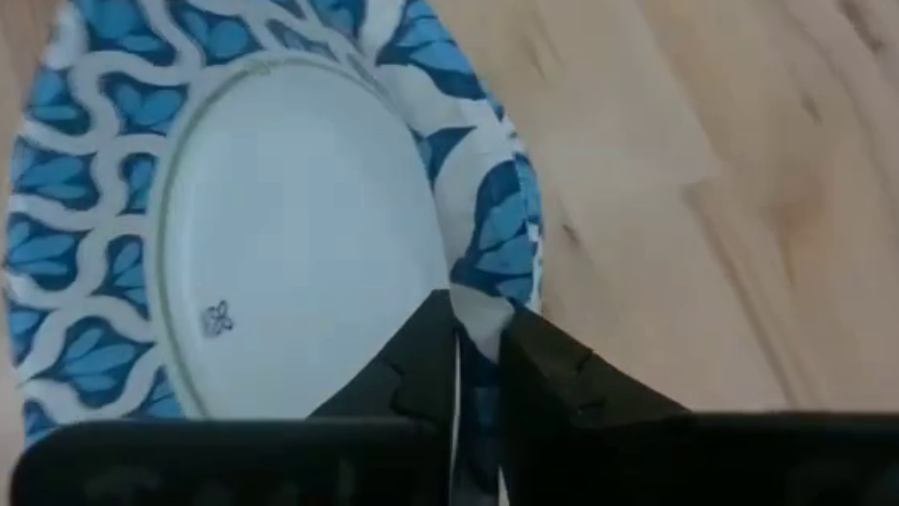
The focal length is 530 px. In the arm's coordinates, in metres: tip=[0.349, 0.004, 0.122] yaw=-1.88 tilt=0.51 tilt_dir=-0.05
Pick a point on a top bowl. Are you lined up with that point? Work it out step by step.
Top bowl: pixel (259, 231)
Going straight down, the gripper lands at: (477, 296)
Offset right in the image ≈ -0.066 m
Offset up in the image ≈ 0.021 m
Image right, in the arm's axes = (cos(yaw), sin(yaw)) = (cos(-1.88), sin(-1.88)) = (-0.304, -0.953)
Image up, in the arm's axes = (-sin(yaw), cos(yaw)) = (0.953, -0.304)
Move = offset right × image right + offset up × image up = -0.066 × (-0.304, -0.953) + 0.021 × (0.953, -0.304) = (0.040, 0.057) m
New position = tip + move = (0.349, 0.004) + (0.040, 0.057) = (0.389, 0.061) m
Distance to move = √(0.040² + 0.057²) = 0.070 m
Lined up (within 0.02 m)? 0.070 ≥ 0.02, so no
